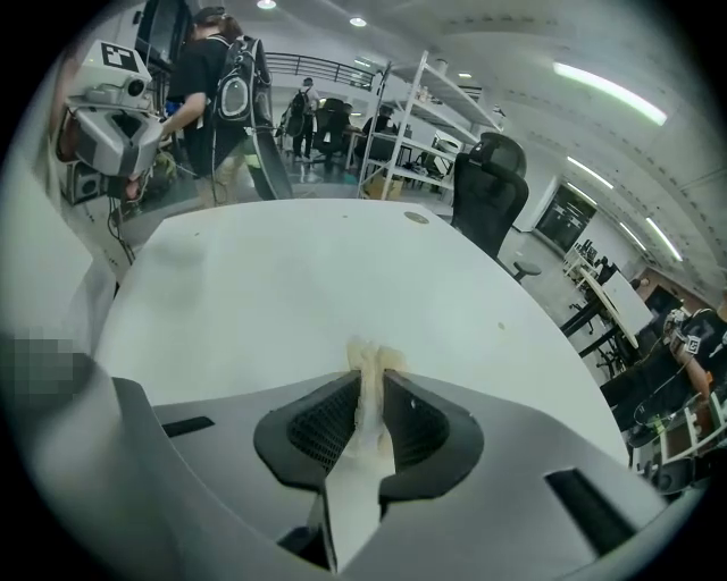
Prompt: Roughly how far is the white table seen at (285, 262) from point (224, 389) in the actual scene?
A) 13.7 centimetres
B) 25.8 centimetres
C) 91.5 centimetres
D) 48.6 centimetres
Response: A

Prompt: please estimate depth for point (224, 389)
A) 4.2 centimetres
B) 8.6 centimetres
Response: B

Prompt: In three-dimensional space, how far apart are the tissue seen at (366, 360) and point (385, 305)?
A) 6.2 centimetres
B) 11.8 centimetres
C) 22.5 centimetres
Response: A

Prompt: Camera distance of point (454, 299)?
A) 59.2 centimetres
B) 101.7 centimetres
C) 20.0 centimetres
D) 34.4 centimetres
Response: C

Prompt: Estimate the distance from the camera to the tissue seen at (366, 360).
A) 5.6 centimetres
B) 12.3 centimetres
Response: B

Prompt: I'm wondering how far point (316, 309) is from point (454, 299).
A) 16.0 centimetres
B) 22.5 centimetres
C) 44.4 centimetres
D) 31.6 centimetres
Response: A

Prompt: Quick one: point (316, 309) nearer the lens than the white table seen at (285, 262)?
A) Yes
B) No
Response: A

